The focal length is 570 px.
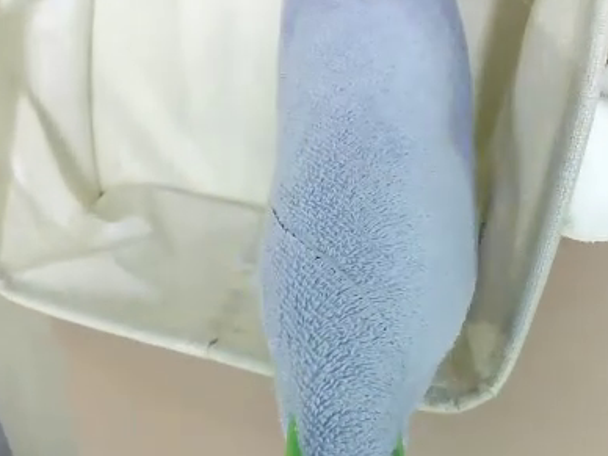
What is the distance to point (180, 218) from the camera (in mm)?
346

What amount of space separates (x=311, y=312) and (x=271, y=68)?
22.1 cm

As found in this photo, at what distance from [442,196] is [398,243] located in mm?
22

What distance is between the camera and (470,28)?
28.9cm

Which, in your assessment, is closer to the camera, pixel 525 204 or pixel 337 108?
pixel 337 108

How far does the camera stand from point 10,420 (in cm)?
199.2

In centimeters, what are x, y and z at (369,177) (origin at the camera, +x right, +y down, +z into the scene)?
(1.7, -1.3, 14.8)

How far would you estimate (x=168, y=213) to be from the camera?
1.140 ft

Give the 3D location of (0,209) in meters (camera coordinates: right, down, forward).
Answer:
(-0.175, -0.015, 0.297)

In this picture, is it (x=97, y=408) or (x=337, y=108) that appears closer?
(x=337, y=108)

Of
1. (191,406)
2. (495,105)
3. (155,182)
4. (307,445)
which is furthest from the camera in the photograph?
(191,406)

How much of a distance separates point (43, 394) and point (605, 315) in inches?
77.45

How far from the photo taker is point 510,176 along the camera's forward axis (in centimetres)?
23.1

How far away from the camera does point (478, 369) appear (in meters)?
0.23

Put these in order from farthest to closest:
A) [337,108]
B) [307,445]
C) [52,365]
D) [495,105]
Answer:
[52,365]
[495,105]
[337,108]
[307,445]

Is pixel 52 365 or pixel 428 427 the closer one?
pixel 428 427

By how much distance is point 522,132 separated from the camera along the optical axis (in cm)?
22.0

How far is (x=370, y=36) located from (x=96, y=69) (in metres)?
0.23

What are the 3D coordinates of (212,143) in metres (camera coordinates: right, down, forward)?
(-0.057, -0.053, 0.349)

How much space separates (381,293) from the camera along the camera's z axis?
13.4cm

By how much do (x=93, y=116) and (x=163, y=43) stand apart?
7.2 cm

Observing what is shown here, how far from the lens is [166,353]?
0.44 meters
